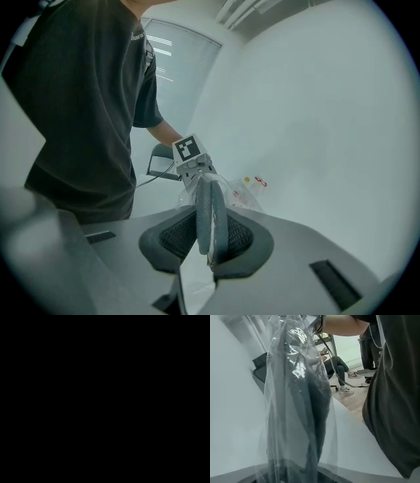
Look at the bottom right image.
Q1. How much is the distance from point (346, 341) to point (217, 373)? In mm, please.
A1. That's roughly 3027 mm.

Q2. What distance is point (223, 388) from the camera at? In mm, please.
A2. 402 mm from the camera.

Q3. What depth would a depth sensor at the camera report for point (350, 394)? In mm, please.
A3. Roughly 1724 mm from the viewpoint.

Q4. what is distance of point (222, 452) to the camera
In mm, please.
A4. 199 mm from the camera.

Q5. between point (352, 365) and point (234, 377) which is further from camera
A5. That would be point (352, 365).

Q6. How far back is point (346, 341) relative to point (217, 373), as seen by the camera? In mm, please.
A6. Estimated 2135 mm.

